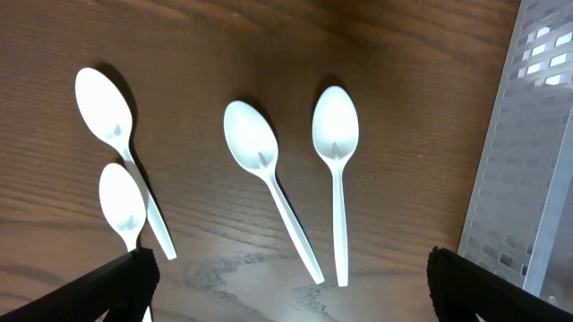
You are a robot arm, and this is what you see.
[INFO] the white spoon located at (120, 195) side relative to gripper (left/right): left
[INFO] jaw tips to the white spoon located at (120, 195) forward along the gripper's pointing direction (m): 0.129
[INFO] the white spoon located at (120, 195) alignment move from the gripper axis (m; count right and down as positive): (-0.137, 0.057)
